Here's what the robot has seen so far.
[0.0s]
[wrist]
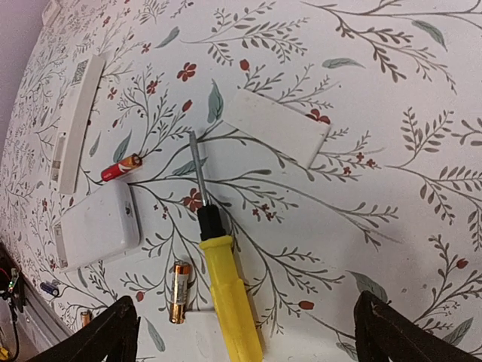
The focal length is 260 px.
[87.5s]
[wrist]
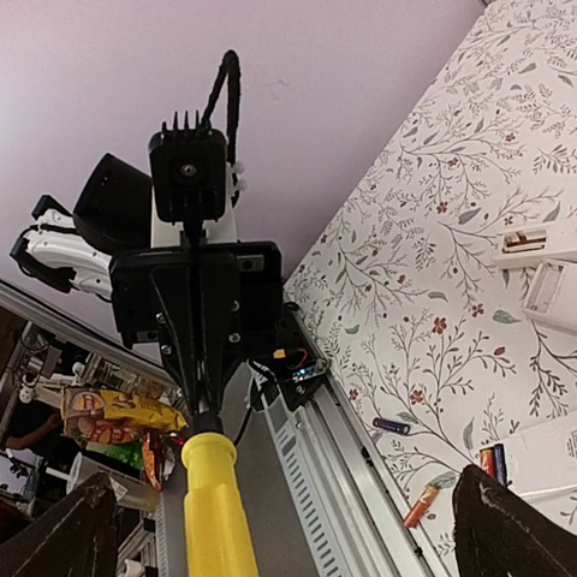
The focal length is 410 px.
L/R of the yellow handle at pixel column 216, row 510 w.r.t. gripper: left
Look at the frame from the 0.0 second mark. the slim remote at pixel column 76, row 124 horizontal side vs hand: left
